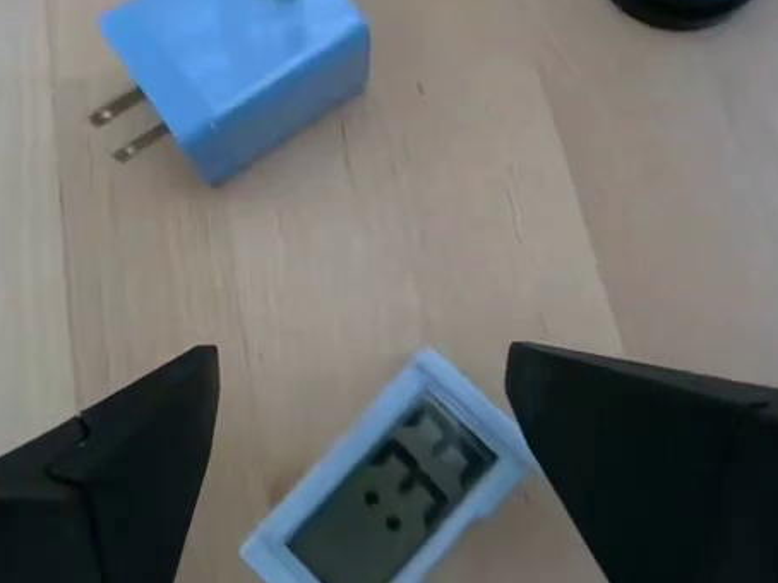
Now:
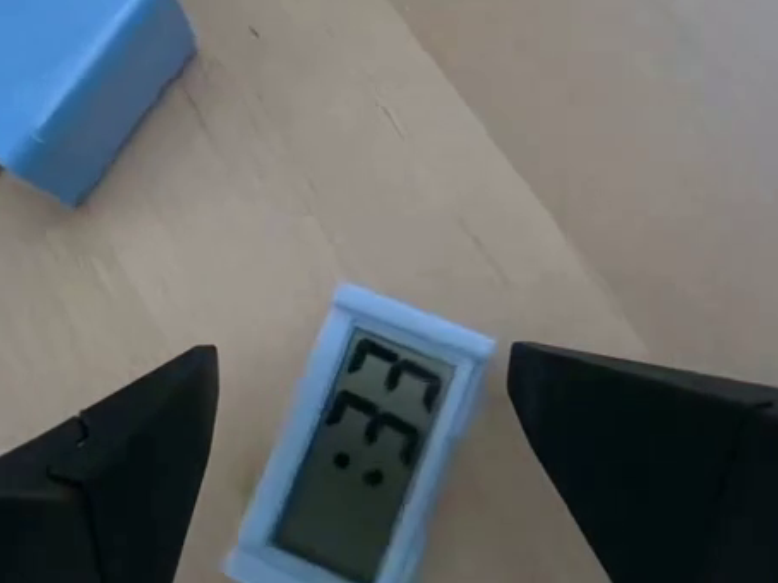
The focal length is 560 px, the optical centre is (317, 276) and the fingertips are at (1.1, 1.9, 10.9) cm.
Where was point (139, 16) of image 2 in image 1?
[335, 48]
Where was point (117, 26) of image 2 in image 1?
[314, 52]
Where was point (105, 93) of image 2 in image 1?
[279, 105]
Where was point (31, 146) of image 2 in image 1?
[204, 130]
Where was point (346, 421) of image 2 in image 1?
[388, 466]
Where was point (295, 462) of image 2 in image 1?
[332, 485]
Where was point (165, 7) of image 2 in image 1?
[358, 45]
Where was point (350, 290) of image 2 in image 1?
[432, 356]
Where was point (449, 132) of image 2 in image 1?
[560, 240]
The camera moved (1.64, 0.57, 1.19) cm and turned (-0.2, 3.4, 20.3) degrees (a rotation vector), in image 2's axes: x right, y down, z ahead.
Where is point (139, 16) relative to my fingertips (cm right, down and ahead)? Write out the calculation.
Same point in image 1: (335, 48)
Lens distortion: small
Without the rotation = (335, 48) rotated by (0.2, -3.4, -20.3) degrees = (221, 59)
Shift in x = 221 - 139 = 82 px
Pixels from centre = 221 - 317 = -96 px
Depth = (focal length * move right - pixels from centre * move ahead) / shift = (560 * 1.64 - (-96) * 1.19) / 82 = (918.4 - (-114.24)) / 82 = 1032.64 / 82 = 12.6 cm
Right of the camera = (x - centre x) * depth / focal length = (139 - 317) * 12.6 / 560 = -4.0 cm
Down from the camera = (y - centre y) * depth / focal length = (16 - 276) * 12.6 / 560 = -5.8 cm
From the fingertips = (right, down, depth) - fingertips = (-4.0, -5.8, 12.6) - (1.1, 1.9, 10.9) = (-5.1, -7.7, 1.7) cm
Is that point where the fingertips would close? no
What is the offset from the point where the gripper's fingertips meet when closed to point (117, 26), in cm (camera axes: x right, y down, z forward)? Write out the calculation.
Same point in image 1: (314, 52)
Lens distortion: small
Without the rotation = (314, 52) rotated by (0.2, -3.4, -20.3) degrees = (203, 69)
Shift in x = 203 - 117 = 86 px
Pixels from centre = 203 - 317 = -114 px
Depth = (focal length * move right - pixels from centre * move ahead) / shift = (560 * 1.64 - (-114) * 1.19) / 86 = (918.4 - (-135.66)) / 86 = 1054.06 / 86 = 12.3 cm
Right of the camera = (x - centre x) * depth / focal length = (117 - 317) * 12.3 / 560 = -4.4 cm
Down from the camera = (y - centre y) * depth / focal length = (26 - 276) * 12.3 / 560 = -5.5 cm
From the fingertips = (right, down, depth) - fingertips = (-4.4, -5.5, 12.3) - (1.1, 1.9, 10.9) = (-5.5, -7.4, 1.4) cm
Is that point where the fingertips would close? no
